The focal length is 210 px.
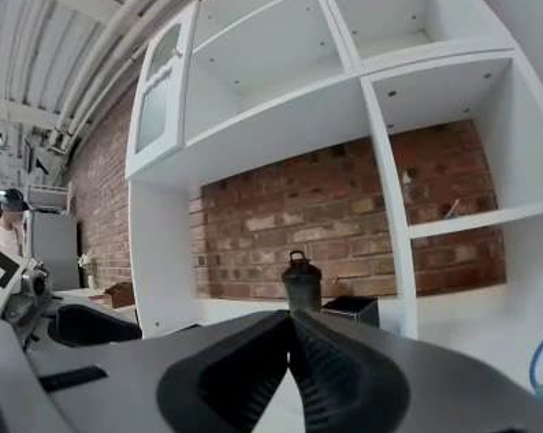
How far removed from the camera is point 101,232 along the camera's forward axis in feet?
4.953

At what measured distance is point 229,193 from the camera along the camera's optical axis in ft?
2.568

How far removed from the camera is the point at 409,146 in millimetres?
475

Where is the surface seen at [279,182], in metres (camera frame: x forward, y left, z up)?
(0.673, -0.026, 0.113)

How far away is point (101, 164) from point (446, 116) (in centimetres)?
236.9

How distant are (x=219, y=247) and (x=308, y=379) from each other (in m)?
0.748

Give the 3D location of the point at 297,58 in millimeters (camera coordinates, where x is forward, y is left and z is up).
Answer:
(543, -73, 494)

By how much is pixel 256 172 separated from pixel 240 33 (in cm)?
43.9

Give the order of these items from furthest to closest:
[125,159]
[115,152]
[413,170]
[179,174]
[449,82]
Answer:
[115,152]
[125,159]
[179,174]
[413,170]
[449,82]

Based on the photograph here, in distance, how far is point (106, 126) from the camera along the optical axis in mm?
1715

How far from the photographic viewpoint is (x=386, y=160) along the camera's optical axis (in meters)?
0.252

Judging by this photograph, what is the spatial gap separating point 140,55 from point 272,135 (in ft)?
5.559

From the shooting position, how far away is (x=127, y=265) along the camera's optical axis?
1.212m

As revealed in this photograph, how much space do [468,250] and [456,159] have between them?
0.795ft

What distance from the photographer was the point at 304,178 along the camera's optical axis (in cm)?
62.8

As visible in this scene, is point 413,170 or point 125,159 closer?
point 413,170

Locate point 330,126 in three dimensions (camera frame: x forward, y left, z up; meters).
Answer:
(0.426, -0.130, 0.202)

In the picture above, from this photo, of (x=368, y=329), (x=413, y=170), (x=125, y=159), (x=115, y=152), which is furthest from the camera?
(x=115, y=152)

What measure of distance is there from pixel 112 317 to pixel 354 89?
1.563ft

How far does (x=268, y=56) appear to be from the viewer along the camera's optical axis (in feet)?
1.759

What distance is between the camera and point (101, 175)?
1600 millimetres

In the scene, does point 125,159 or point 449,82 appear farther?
point 125,159

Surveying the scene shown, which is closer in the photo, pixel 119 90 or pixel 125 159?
pixel 125 159
